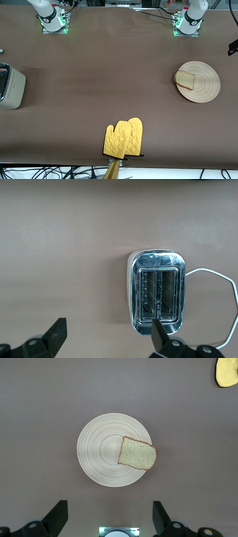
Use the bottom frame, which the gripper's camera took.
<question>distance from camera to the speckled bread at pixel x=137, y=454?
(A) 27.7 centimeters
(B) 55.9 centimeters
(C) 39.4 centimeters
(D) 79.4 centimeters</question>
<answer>B</answer>
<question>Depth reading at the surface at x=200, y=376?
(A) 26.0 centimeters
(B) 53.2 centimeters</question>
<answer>B</answer>
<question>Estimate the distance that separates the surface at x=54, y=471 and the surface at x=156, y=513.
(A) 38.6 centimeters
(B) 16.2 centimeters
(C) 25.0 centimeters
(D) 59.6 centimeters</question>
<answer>D</answer>
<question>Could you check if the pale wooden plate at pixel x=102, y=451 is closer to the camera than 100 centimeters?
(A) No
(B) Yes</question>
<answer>B</answer>
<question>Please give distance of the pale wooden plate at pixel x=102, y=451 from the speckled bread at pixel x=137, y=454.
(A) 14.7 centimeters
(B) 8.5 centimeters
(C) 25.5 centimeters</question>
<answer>A</answer>
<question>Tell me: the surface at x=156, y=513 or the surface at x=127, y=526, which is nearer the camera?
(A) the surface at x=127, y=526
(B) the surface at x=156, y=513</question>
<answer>B</answer>
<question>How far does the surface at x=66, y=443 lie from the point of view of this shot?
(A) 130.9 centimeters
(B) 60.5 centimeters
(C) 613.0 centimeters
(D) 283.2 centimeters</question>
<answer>B</answer>
